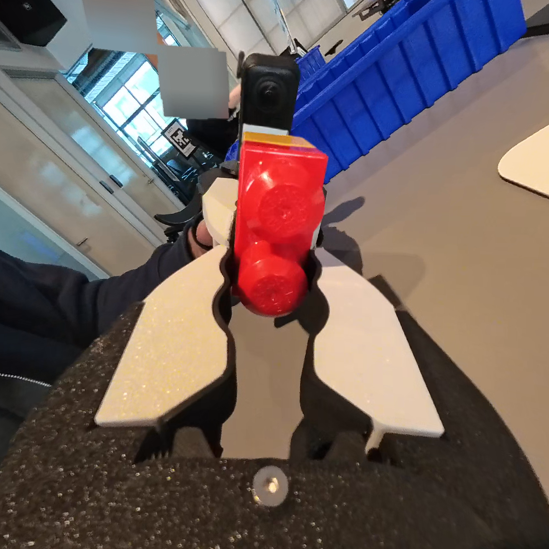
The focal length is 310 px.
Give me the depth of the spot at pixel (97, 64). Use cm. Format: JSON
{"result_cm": 408.7}
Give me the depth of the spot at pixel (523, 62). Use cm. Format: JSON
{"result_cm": 33.1}
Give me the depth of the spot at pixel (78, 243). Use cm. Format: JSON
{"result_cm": 244.7}
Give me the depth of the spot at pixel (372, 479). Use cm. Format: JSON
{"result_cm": 5.2}
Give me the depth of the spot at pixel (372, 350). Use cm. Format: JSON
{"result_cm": 8.1}
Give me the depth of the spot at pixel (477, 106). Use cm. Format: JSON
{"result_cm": 32.8}
